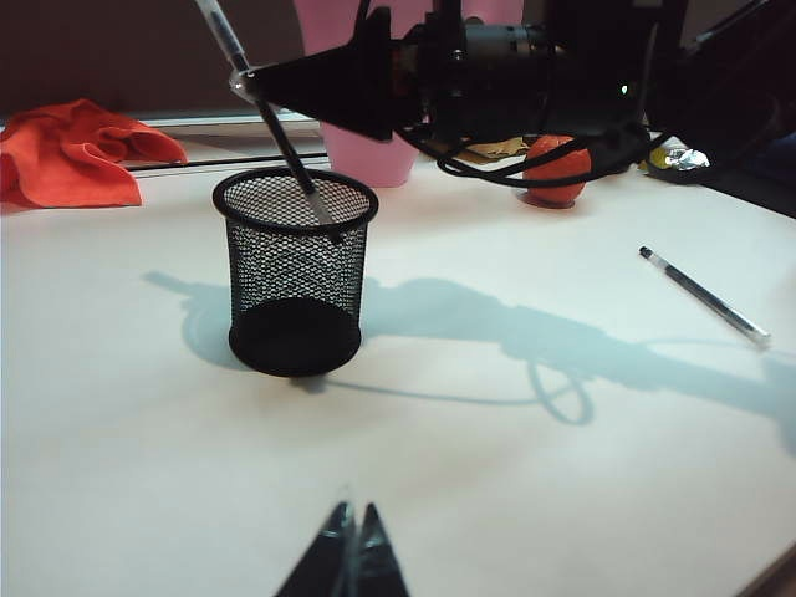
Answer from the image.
### left/right distance from the fingertips to the pen basket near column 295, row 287
Answer in a sentence.
Measured left/right from the fingertips, the pen basket sits 0.055 m left.

### Still short of the pen basket after the jaws advance 0.5 m straight ahead? Write 1 for yes and 0 for no.
0

